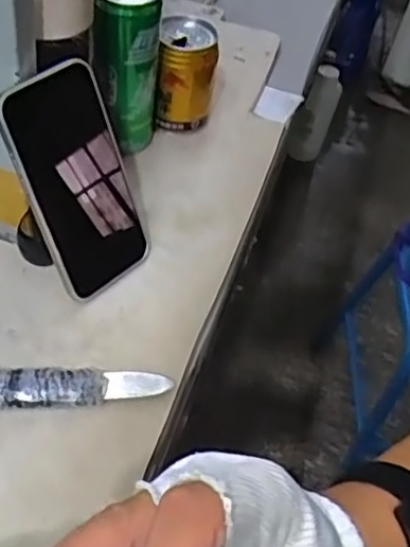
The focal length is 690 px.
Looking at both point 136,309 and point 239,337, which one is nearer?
point 136,309

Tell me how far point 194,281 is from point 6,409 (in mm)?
187

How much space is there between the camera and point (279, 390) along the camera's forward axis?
1321mm

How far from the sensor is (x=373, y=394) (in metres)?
1.345

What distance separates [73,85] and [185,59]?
0.155 metres

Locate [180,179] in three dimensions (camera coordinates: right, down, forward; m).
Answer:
(-0.022, -0.084, 0.619)

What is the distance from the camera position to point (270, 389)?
4.324 feet

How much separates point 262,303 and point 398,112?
872 mm

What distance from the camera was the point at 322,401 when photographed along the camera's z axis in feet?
4.367

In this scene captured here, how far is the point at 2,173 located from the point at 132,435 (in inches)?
8.52

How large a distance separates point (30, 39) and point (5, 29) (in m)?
0.027

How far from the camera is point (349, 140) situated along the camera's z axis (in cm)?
192.3

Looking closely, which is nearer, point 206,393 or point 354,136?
point 206,393

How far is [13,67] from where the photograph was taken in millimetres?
441

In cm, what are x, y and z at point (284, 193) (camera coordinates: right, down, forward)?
(19.2, -19.4, 169.6)

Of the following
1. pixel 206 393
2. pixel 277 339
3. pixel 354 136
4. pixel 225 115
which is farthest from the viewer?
pixel 354 136

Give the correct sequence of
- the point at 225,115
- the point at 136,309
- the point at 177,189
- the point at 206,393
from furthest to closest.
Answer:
the point at 206,393
the point at 225,115
the point at 177,189
the point at 136,309

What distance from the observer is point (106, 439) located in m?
0.450

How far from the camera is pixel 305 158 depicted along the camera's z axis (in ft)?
6.054

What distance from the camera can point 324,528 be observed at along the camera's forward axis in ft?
0.866

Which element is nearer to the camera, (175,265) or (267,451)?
(175,265)

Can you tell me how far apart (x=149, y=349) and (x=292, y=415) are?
33.10 inches

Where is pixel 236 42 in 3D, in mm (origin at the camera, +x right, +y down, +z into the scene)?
(34, -250, 759)
